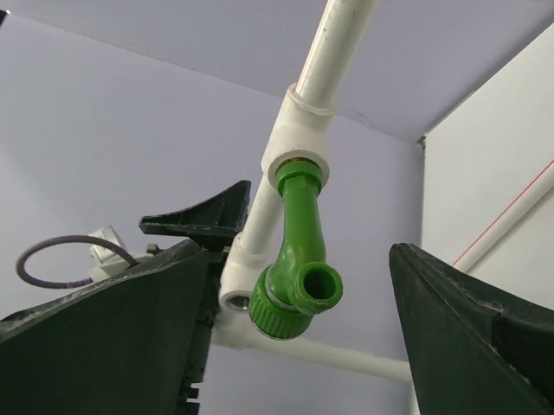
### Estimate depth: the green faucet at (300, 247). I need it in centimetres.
It's about 17.8 cm away.

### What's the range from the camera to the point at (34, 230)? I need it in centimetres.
65.6 cm, roughly.

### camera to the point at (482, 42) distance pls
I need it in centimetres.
Somewhere near 62.3 cm.

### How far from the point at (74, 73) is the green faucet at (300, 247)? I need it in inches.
Estimated: 30.8 in.

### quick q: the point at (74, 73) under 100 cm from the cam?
yes

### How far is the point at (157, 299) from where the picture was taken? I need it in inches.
I'd say 4.0 in.

